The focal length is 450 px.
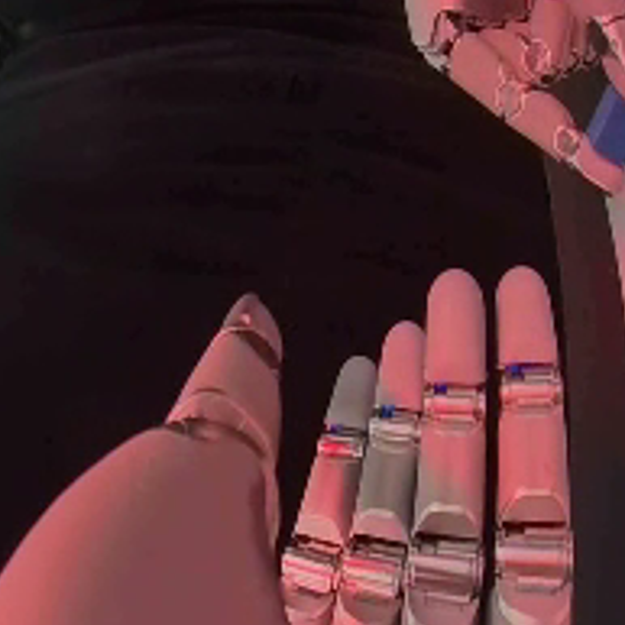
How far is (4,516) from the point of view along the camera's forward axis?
50.1 centimetres

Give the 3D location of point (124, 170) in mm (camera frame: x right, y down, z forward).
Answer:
(-368, -249, 847)

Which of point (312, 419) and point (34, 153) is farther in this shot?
point (34, 153)

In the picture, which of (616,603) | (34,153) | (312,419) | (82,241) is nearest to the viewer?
(616,603)

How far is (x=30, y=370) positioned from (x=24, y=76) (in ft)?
3.36

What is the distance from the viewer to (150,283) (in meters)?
0.69

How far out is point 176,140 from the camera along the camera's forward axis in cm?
87.5

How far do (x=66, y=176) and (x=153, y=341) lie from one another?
1.555ft

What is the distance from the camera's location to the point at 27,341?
65.4cm

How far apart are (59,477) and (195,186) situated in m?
0.48

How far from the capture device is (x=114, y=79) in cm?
105.6

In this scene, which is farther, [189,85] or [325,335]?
[189,85]

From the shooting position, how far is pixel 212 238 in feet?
2.38

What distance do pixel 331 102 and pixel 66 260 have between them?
1.894 feet

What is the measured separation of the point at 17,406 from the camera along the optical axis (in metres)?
0.59

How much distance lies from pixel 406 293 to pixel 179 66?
0.76m

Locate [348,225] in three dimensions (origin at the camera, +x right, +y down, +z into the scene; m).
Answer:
(0.058, -0.114, 0.723)

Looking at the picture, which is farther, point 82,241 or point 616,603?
point 82,241

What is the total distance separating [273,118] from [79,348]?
523mm

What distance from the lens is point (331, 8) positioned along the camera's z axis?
1.15 m

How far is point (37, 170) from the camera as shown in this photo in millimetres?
903

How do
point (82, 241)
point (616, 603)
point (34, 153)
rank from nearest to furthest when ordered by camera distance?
point (616, 603) < point (82, 241) < point (34, 153)

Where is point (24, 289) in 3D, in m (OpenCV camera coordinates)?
(-0.528, -0.062, 0.715)
